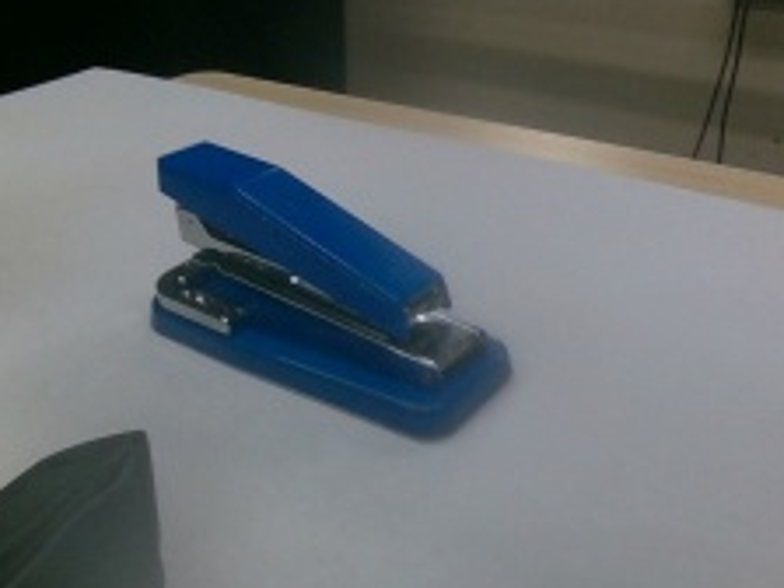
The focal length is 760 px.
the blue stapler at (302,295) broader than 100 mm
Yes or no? No.
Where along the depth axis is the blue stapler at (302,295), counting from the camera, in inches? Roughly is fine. Maybe 10 in.
